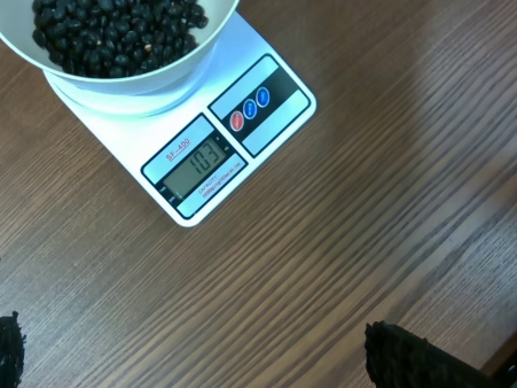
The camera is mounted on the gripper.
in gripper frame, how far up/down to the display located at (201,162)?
The TCP, moving up or down in gripper coordinates to center on the display located at (201,162), needs to go 2.5cm down.
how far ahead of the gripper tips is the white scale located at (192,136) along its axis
21.7cm more.
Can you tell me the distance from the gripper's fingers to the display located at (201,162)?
The fingertips are 21.0cm from the display located at (201,162).
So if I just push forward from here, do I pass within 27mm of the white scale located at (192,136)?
yes
